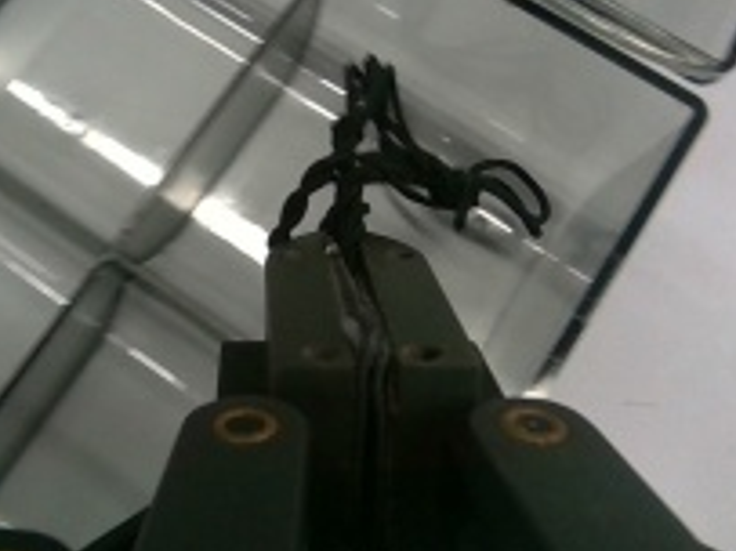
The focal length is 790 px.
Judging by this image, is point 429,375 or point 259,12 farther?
point 259,12

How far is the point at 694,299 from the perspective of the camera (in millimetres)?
154

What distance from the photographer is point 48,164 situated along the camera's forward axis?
143 millimetres

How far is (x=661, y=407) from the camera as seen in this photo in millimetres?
150

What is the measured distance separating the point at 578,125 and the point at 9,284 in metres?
0.109

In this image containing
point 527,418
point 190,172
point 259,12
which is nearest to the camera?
point 527,418

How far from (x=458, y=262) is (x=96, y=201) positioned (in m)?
0.068

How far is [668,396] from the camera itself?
0.493ft

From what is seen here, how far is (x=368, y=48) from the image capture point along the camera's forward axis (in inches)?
5.94

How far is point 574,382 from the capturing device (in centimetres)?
14.9

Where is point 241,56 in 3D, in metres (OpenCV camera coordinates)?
(-0.025, -0.043, 0.151)

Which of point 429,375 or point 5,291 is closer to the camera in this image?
point 429,375

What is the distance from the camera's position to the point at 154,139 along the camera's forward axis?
14.6cm

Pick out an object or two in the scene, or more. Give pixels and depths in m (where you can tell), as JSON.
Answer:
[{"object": "organizer box", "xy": [48, 215], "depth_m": 0.141}, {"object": "small twisted black cord", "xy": [393, 175]}]

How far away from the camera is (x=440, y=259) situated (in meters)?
0.146

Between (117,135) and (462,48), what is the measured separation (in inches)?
2.66

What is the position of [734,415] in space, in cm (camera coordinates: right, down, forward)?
(6.5, 2.5, 15.1)
